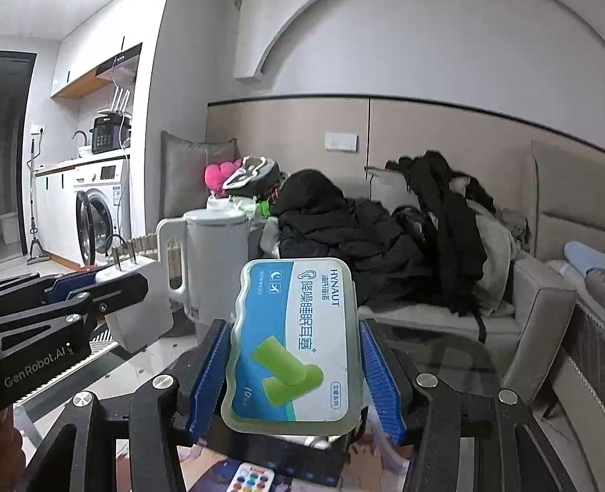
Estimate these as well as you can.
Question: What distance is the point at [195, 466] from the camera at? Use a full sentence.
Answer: The distance between the lens and the point at [195, 466] is 0.230 metres.

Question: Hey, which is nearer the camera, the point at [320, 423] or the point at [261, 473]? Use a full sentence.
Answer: Checking the point at [320, 423] against the point at [261, 473], the one with less depth is the point at [320, 423].

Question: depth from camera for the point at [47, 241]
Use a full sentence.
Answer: The camera's distance to the point at [47, 241] comes out to 1.908 metres.

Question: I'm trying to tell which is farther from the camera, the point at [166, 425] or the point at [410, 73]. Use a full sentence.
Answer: Ranking the point at [166, 425] and the point at [410, 73] by depth, the farther comes out as the point at [410, 73].

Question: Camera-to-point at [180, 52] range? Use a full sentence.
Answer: Measured from the camera, the point at [180, 52] is 1.268 metres away.

